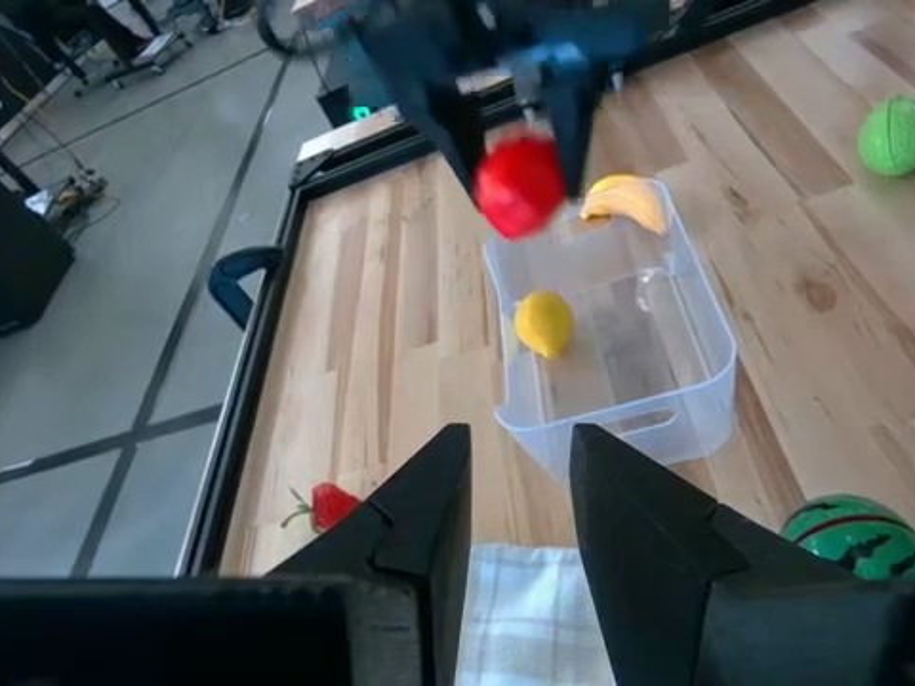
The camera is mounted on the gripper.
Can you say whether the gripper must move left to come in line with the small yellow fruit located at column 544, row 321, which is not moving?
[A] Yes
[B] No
B
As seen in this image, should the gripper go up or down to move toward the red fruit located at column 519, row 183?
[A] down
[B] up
B
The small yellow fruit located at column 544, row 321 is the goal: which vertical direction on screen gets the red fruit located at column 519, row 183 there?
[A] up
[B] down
B
